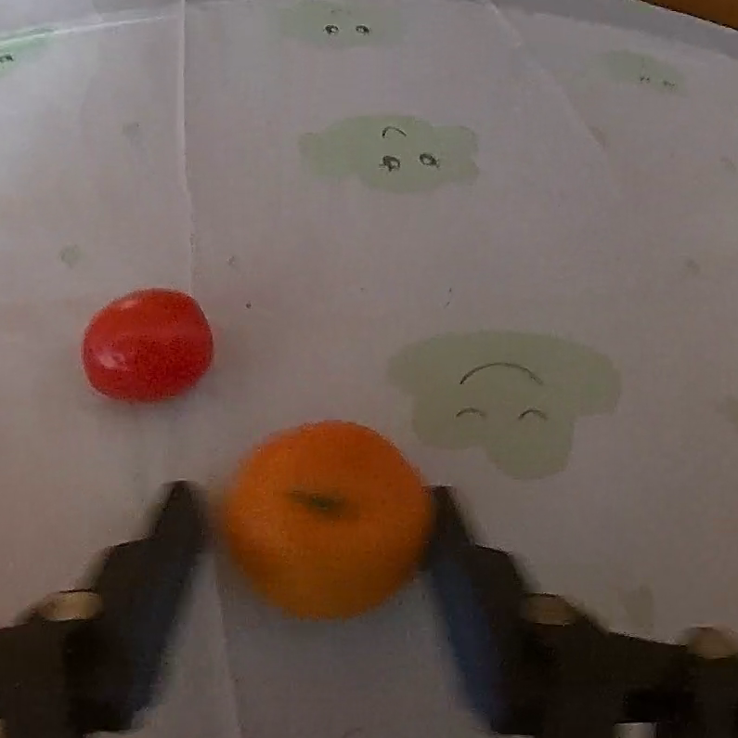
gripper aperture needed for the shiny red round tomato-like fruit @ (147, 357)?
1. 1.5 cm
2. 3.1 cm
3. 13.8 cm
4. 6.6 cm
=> 2
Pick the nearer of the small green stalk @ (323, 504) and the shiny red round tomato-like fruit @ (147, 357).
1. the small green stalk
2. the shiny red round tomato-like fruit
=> 1
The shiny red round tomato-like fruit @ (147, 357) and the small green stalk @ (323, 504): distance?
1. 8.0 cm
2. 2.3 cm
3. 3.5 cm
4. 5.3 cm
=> 4
